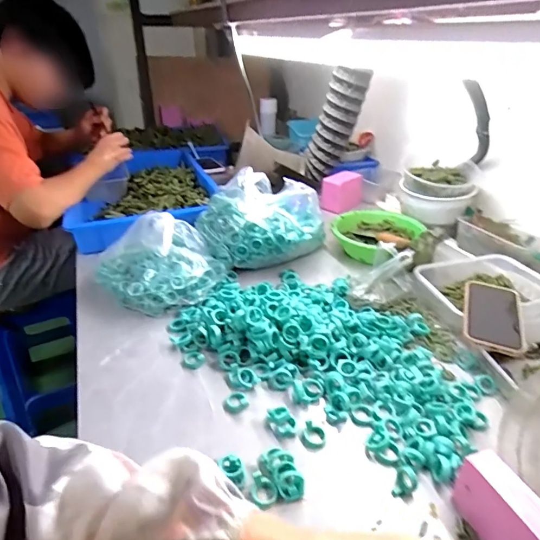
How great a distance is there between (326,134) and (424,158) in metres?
0.397

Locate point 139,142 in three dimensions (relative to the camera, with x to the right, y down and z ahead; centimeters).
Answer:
(-51.8, -50.3, 159.4)

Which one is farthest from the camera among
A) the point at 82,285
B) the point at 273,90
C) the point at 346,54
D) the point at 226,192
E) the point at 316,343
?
the point at 273,90

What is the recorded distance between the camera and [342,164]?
48.04 inches

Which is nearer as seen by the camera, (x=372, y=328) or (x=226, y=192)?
(x=372, y=328)

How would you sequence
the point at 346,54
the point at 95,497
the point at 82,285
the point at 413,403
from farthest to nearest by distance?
the point at 346,54 > the point at 82,285 > the point at 413,403 > the point at 95,497

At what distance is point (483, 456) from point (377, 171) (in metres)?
1.005

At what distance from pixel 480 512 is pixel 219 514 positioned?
0.289 metres

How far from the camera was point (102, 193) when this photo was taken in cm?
119.0

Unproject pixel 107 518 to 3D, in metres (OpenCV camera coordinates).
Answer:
(-0.104, 0.159, 0.257)

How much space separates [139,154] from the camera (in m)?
1.461

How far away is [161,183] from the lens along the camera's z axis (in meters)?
1.134

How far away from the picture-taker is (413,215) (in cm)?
96.6

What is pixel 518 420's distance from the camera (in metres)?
0.400

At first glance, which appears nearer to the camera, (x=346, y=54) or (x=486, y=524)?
(x=486, y=524)

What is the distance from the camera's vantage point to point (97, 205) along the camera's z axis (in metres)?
1.152

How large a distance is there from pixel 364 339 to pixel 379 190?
0.706 metres

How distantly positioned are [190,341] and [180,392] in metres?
0.090

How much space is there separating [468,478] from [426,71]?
3.074 ft

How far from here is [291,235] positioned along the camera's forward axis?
75.5 centimetres

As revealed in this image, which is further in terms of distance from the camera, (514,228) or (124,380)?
(514,228)

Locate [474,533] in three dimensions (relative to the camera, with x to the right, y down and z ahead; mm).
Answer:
(203, 261, 399)

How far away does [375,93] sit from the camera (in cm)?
108.7
